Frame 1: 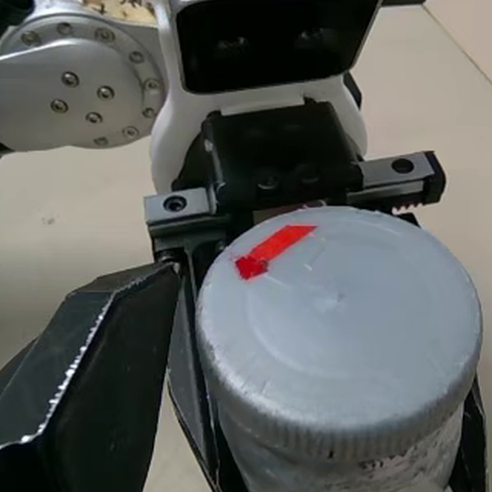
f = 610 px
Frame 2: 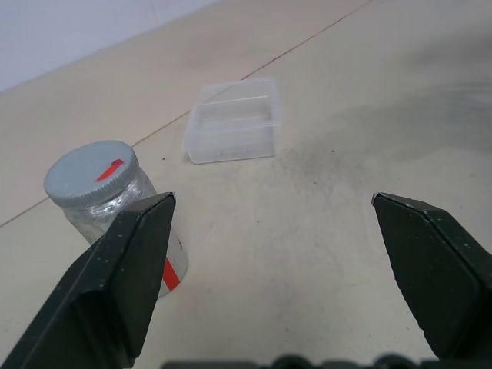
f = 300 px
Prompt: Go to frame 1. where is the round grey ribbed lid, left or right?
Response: right

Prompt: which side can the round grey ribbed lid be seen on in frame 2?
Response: left

